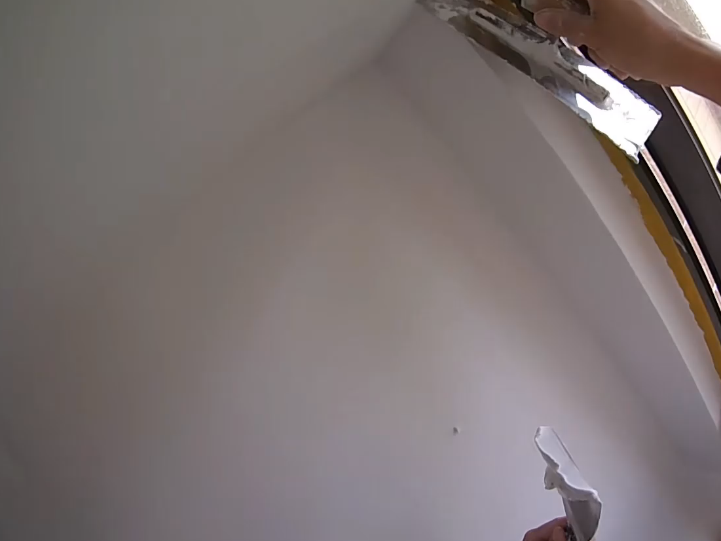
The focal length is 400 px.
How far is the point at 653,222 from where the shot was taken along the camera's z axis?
38.3 centimetres

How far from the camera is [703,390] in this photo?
439 millimetres

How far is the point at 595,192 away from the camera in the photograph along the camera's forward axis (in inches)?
14.76

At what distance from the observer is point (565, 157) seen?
369mm

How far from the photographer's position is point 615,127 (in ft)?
0.871

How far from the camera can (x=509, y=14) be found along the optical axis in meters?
0.327

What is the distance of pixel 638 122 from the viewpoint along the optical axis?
26.7cm
